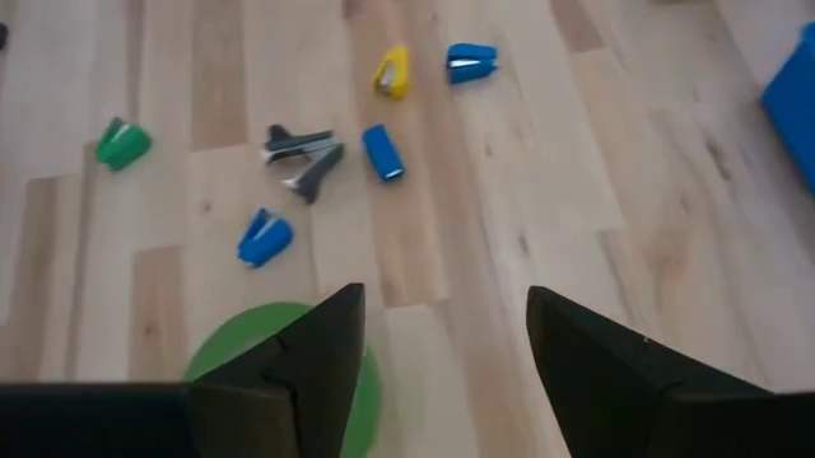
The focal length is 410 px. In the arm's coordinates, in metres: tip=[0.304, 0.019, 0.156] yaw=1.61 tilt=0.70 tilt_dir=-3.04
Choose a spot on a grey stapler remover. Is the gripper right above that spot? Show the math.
Grey stapler remover: at (302, 148)
Going straight down, the gripper lands at: (438, 345)
Error right in the image ≈ -0.096 m
Error up in the image ≈ 0.137 m
Image right, in the arm's axes = (cos(yaw), sin(yaw)) = (cos(1.61), sin(1.61)) = (-0.039, 0.999)
Image up, in the arm's axes = (-sin(yaw), cos(yaw)) = (-0.999, -0.039)
Move = error right × image right + error up × image up = -0.096 × (-0.039, 0.999) + 0.137 × (-0.999, -0.039) = (-0.133, -0.101) m
Target = tip + move = (0.304, 0.019) + (-0.133, -0.101) = (0.171, -0.082) m
Length of the move = √((-0.133)² + (-0.101)²) = 0.167 m
Lined up (within 0.02 m)? 0.167 ≥ 0.02, so no
